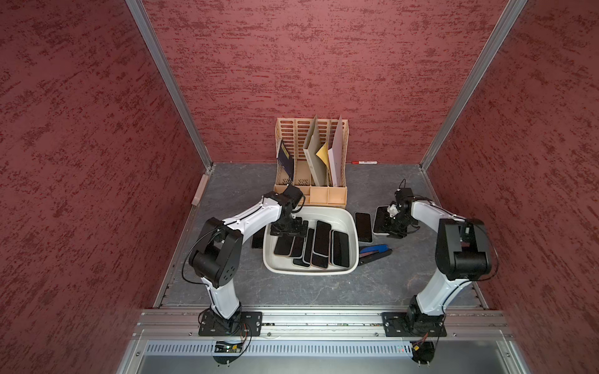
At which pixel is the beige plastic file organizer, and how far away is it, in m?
(312, 194), 1.043 m
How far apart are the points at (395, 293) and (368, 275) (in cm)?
10.7
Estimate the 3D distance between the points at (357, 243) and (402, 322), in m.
0.29
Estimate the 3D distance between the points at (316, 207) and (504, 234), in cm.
66.9
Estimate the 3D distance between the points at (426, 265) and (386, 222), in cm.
23.9
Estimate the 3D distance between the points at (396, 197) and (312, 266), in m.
0.41
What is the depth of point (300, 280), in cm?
84.9
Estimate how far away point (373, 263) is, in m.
0.89
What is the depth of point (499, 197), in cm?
79.4
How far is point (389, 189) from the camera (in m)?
1.15
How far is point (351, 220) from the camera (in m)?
0.93
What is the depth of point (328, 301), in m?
0.81
